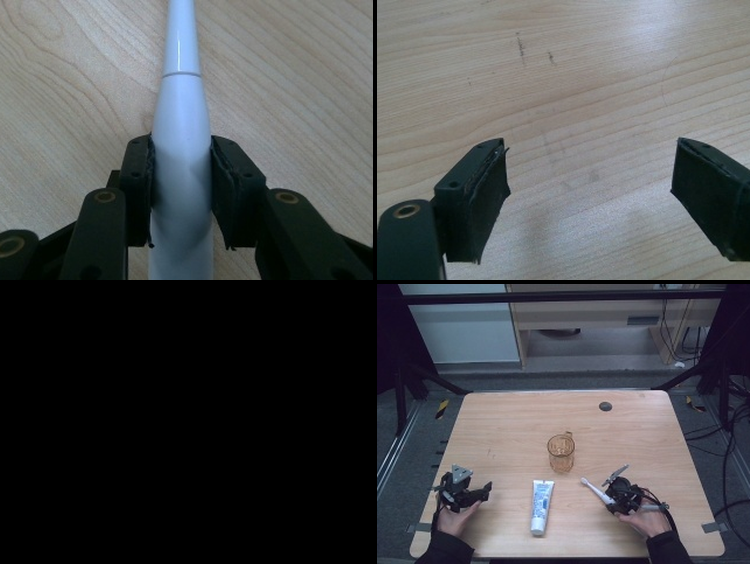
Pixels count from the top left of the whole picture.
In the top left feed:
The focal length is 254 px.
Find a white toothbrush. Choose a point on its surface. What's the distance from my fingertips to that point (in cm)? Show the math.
Where the fingertips would meet: pixel (177, 154), depth ~ 11.2 cm
White toothbrush: pixel (180, 169), depth ~ 8.5 cm
Forward = object depth - fingertip depth = 8.5 - 11.2 = -2.7 cm
Right of the fingertips ~ -0.1 cm
Down from the fingertips ~ 0.3 cm
Distance = sqrt(forward**2 + right**2 + down**2) = sqrt((-2.7)**2 + (-0.1)**2 + 0.3**2) = 2.7 cm
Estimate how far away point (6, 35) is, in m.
0.115
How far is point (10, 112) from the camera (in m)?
0.113
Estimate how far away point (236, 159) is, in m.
0.079
